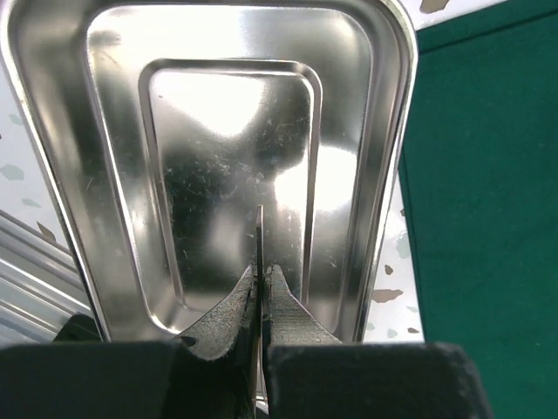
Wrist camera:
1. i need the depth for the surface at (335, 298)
9.3 inches
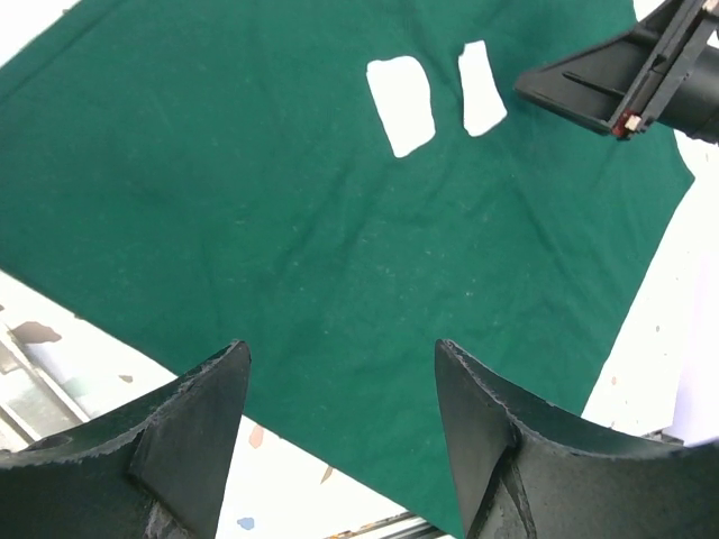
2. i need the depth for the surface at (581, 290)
20.0 inches
